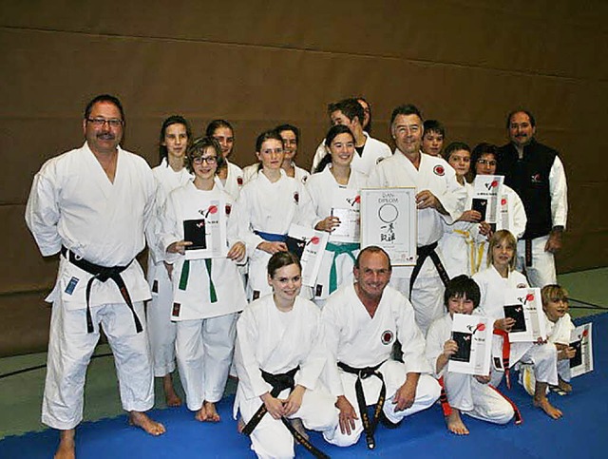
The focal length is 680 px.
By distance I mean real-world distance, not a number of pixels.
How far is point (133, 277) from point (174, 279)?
1.24 ft

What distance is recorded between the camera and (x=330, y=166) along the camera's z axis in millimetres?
4375

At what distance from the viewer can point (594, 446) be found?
11.8 feet

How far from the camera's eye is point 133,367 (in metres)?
3.68

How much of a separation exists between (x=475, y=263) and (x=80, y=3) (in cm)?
351

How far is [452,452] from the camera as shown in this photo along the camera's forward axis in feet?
11.6

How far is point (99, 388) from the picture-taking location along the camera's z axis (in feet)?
14.9

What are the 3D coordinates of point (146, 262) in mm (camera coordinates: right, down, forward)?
(-1314, 278, 5645)

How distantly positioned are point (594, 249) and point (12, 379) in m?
7.09

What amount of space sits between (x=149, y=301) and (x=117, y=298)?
29.7 inches

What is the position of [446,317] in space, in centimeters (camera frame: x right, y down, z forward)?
(86, 53, 407)

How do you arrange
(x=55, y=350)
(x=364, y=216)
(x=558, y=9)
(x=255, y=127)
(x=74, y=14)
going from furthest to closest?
(x=558, y=9), (x=255, y=127), (x=74, y=14), (x=364, y=216), (x=55, y=350)

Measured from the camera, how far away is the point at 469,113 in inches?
297

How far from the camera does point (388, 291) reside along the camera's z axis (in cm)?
395

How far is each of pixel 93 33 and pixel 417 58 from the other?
341cm

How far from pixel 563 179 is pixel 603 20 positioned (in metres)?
4.46

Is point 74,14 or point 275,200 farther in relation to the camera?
point 74,14

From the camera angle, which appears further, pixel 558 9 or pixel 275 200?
pixel 558 9

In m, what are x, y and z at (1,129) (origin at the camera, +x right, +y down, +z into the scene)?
(-2.21, -0.73, 4.93)

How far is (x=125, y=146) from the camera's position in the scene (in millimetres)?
5383

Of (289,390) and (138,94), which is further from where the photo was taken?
(138,94)

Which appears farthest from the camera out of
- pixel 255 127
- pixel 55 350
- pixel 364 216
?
pixel 255 127

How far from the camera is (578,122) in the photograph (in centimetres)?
852
